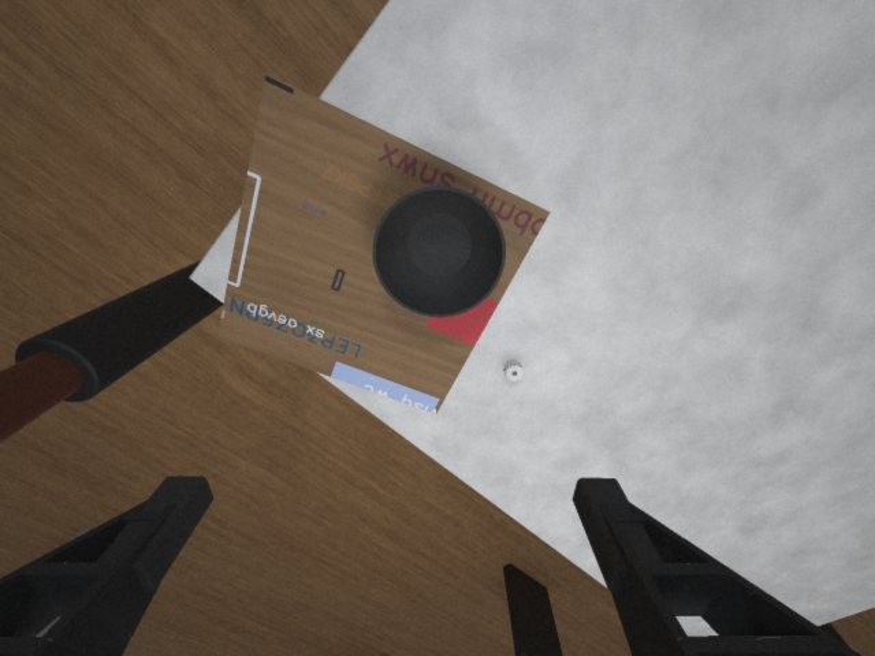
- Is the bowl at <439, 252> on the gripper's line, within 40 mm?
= yes
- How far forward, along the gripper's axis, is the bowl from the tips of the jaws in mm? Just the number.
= 290
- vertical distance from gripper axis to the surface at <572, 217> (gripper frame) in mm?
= up: 23
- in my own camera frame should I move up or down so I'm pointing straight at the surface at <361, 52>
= up
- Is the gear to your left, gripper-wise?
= no
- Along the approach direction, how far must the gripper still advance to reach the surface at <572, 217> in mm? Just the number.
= 293
